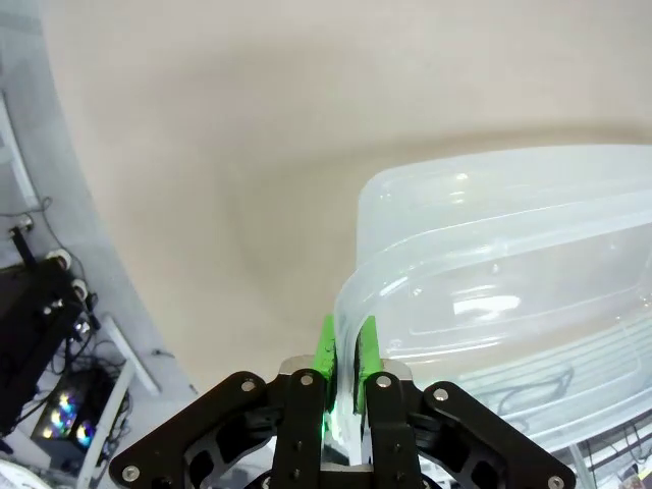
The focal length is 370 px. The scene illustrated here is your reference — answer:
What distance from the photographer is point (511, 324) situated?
0.285 m

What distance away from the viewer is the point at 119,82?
18.6cm

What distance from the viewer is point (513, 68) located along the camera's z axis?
188 millimetres

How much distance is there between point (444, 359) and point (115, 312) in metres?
1.463

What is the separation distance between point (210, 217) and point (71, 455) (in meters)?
1.796

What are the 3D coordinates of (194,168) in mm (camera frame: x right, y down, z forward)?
(-82, -51, 217)

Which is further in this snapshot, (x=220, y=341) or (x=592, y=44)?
(x=220, y=341)

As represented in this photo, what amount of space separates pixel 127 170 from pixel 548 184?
287 millimetres

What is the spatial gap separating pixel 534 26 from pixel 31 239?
5.446 ft

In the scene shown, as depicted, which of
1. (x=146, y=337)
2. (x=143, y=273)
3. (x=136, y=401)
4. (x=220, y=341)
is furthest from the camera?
(x=136, y=401)

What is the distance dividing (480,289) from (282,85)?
0.672 ft

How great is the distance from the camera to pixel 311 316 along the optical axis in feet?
0.905

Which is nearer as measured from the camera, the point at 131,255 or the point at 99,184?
the point at 99,184

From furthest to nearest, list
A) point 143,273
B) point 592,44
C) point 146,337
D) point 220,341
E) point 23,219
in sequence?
1. point 146,337
2. point 23,219
3. point 220,341
4. point 143,273
5. point 592,44

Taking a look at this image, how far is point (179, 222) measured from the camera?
0.235 meters

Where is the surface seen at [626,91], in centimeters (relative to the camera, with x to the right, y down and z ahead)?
(22.1, -11.7, 18.8)

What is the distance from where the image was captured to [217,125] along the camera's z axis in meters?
0.204

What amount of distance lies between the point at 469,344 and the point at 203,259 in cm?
22.6

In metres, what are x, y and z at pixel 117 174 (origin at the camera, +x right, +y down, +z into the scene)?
(-0.139, -0.050, 0.216)

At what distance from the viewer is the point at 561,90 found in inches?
7.58

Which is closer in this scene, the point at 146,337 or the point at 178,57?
the point at 178,57

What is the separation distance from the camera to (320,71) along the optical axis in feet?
0.627

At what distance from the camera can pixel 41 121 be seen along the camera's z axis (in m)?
0.966
